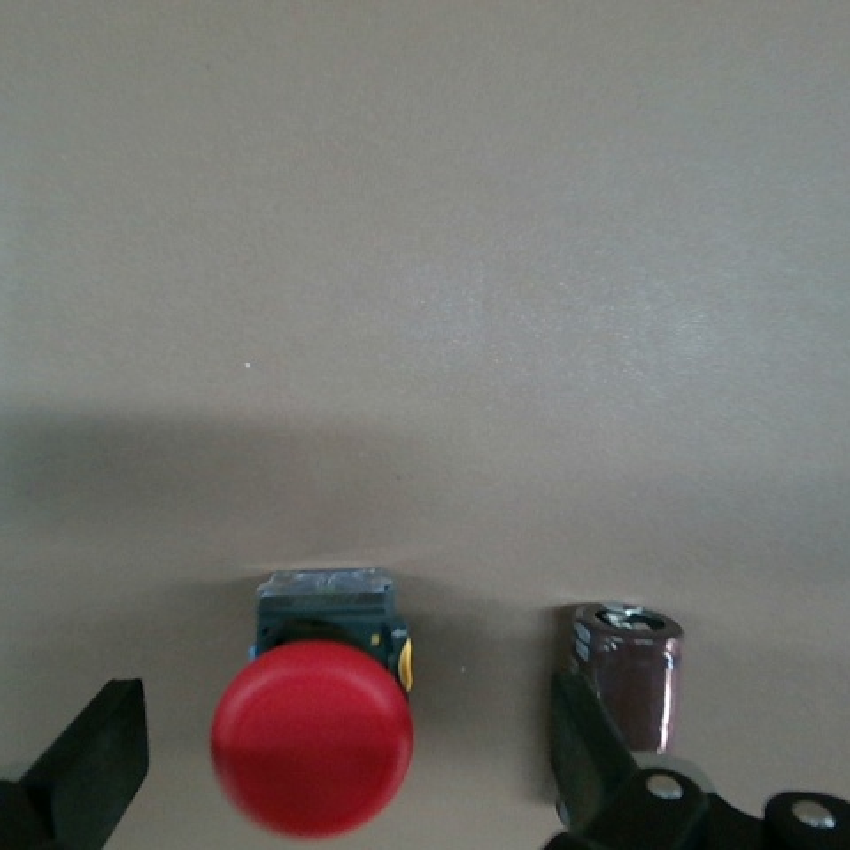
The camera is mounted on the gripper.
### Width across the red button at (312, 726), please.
I'd put it at 37 mm.

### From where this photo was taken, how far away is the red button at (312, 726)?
Looks like 129 mm.

